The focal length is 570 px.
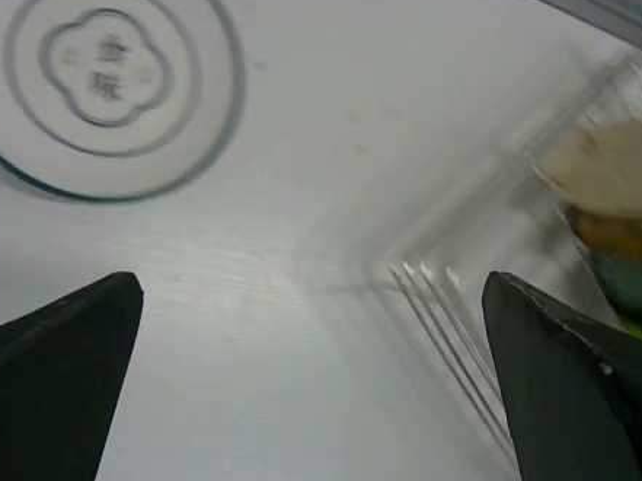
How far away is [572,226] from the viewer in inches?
21.72

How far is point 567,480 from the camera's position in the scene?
3.85 inches

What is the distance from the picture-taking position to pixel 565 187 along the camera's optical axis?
51.8 centimetres

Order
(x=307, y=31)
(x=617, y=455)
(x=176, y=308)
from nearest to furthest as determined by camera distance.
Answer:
(x=617, y=455), (x=176, y=308), (x=307, y=31)

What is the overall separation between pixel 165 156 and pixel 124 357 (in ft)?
0.834

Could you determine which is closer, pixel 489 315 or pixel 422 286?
pixel 489 315

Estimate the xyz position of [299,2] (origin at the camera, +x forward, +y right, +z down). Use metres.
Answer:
(0.442, -0.017, -0.188)

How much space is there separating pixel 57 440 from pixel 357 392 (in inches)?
14.36

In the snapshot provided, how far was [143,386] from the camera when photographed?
1.236ft

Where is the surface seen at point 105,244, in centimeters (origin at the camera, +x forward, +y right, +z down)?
(36.9, -13.9, 0.2)

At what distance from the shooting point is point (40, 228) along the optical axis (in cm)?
35.1

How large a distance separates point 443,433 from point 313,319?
0.163 meters

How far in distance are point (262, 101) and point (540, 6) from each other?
1.120 ft

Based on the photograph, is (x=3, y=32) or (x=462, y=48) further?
(x=462, y=48)

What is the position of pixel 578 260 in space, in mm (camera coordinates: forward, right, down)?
(588, 269, 20)

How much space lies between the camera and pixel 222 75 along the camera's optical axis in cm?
40.7

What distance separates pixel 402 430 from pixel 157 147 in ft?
0.973

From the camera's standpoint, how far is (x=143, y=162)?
36.8cm

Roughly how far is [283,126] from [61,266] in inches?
7.25

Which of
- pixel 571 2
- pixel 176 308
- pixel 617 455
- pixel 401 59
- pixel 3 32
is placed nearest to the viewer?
pixel 617 455

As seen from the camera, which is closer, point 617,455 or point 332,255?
point 617,455

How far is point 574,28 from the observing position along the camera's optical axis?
600 millimetres

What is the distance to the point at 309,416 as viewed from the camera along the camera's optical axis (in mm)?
433
